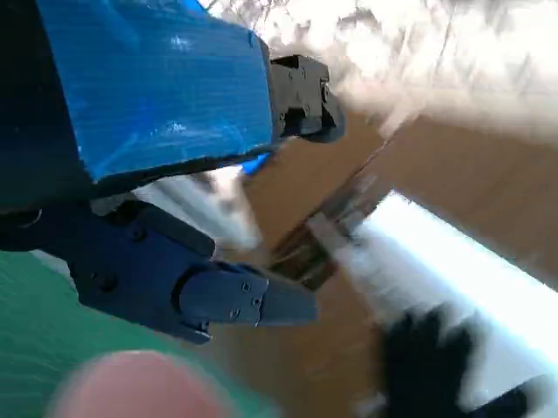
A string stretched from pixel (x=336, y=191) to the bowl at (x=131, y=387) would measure 3.69 m.
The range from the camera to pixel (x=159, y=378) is 0.35 m.
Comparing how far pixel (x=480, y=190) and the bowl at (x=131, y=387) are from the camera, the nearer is the bowl at (x=131, y=387).
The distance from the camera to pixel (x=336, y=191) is 3.91 m.
